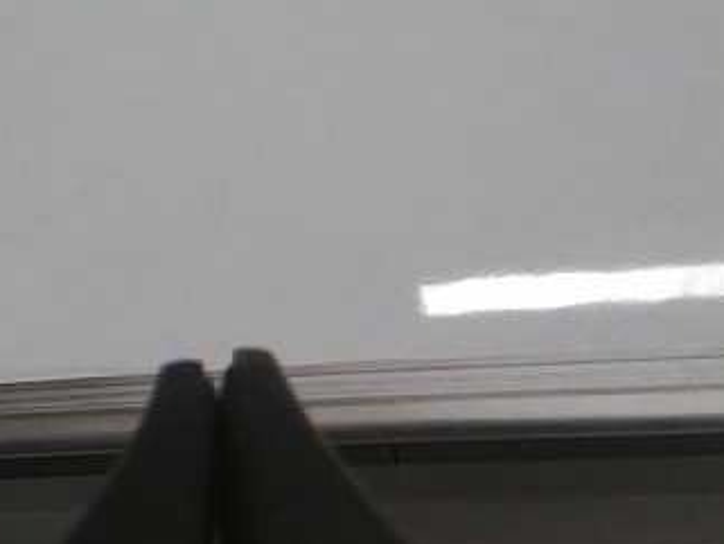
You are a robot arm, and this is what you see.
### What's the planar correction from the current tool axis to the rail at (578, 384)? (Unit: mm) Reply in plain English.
The sideways and vertical offset from the gripper's axis to the rail at (578, 384) is 95 mm right and 93 mm down.

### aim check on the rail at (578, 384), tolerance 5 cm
No.

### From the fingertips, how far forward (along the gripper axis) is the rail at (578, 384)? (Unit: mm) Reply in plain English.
In the pointing direction, the distance still to close between the jaws and the rail at (578, 384) is 151 mm.

